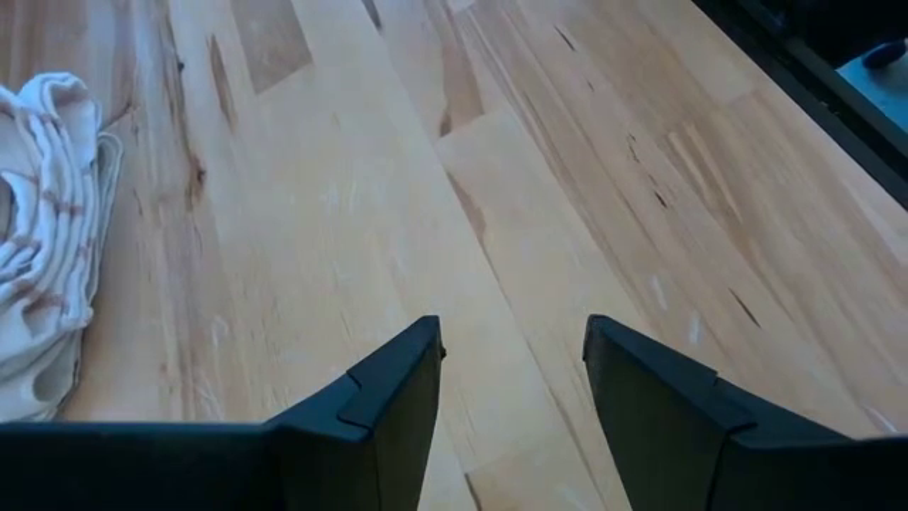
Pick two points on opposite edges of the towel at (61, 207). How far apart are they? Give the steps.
True size: about 19.7 cm
Opposite edges: (61, 73), (61, 405)
Size in pixels = 405 - 73 = 332 px
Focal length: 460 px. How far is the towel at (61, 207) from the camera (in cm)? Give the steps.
Depth = focal length * true size / size in pixels = 460 * 19.7 / 332 = 27.3 cm
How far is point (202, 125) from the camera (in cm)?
30.8
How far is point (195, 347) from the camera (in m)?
0.243
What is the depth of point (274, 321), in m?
0.234
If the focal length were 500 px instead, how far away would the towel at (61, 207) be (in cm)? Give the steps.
Depth = focal length * true size / size in pixels = 500 * 19.7 / 332 = 29.7 cm
